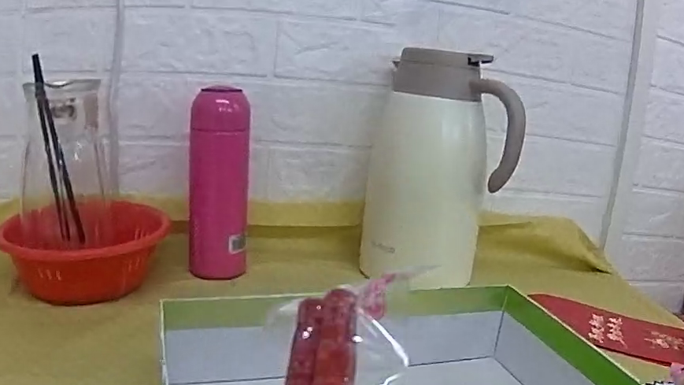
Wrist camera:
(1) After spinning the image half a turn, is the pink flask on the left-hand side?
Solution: no
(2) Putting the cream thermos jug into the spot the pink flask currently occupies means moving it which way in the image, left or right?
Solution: left
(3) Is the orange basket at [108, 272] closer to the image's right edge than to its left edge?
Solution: no
